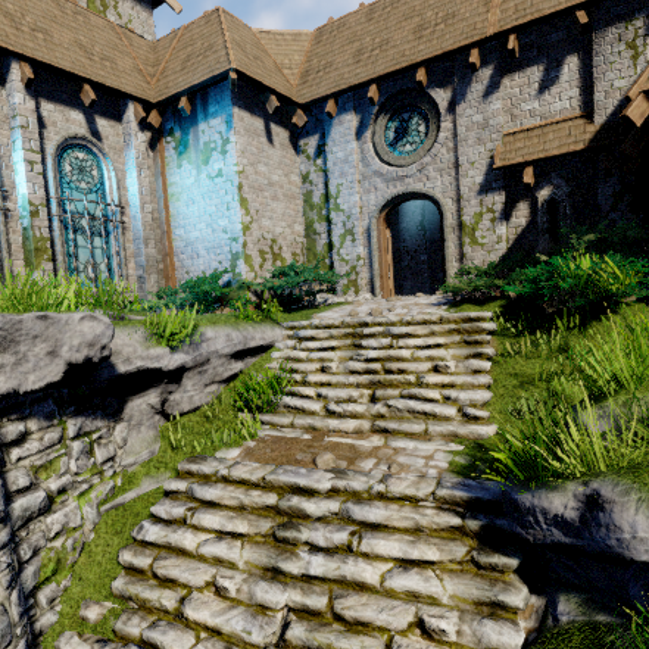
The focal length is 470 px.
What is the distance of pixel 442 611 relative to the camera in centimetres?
468

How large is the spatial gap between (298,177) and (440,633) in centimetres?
1299

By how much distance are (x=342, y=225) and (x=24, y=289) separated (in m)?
9.64

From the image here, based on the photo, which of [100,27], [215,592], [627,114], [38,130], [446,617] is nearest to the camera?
[446,617]

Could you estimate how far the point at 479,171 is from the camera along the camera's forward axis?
39.6ft

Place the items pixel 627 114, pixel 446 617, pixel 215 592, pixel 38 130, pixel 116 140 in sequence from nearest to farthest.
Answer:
pixel 446 617
pixel 215 592
pixel 627 114
pixel 38 130
pixel 116 140

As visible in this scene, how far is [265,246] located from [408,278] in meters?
7.45

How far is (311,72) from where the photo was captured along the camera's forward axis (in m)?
14.7

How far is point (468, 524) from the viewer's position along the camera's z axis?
5249 mm

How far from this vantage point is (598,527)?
4023 millimetres

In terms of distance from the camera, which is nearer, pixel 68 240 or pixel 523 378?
pixel 523 378

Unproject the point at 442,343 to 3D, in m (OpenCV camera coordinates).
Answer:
(2.16, 0.37, 8.92)

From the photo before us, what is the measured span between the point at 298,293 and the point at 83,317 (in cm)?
748

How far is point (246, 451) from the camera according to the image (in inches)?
294

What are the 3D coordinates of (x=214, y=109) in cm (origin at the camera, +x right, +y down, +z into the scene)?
(-301, -577, 1266)

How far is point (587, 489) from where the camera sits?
4.23 m

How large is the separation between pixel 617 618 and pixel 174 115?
47.1 feet

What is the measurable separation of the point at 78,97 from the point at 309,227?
712cm

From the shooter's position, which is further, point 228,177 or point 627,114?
point 228,177

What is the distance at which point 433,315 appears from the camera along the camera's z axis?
9577mm

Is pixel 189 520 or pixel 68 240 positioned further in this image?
pixel 68 240

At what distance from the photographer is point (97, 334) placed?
5950 mm

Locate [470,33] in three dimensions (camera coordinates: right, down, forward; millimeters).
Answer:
(3478, -7038, 11807)
